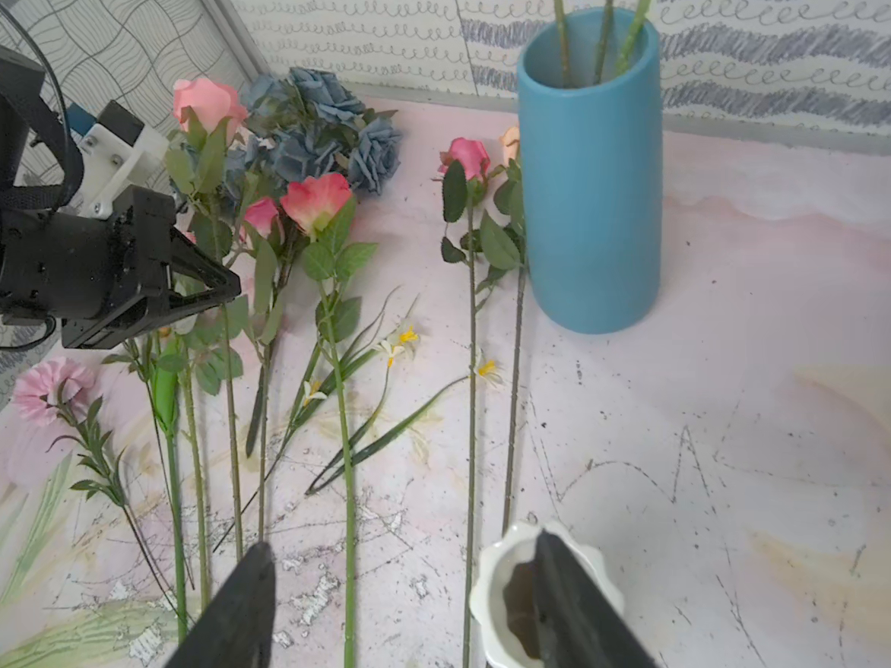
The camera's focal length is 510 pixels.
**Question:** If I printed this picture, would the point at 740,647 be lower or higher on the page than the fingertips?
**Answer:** Lower.

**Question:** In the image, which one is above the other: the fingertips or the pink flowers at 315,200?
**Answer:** The pink flowers at 315,200.

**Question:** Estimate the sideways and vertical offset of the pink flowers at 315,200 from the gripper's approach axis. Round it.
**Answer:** Left 9 cm / down 8 cm.

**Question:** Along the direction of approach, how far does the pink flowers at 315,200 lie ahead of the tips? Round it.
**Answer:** 43 cm.

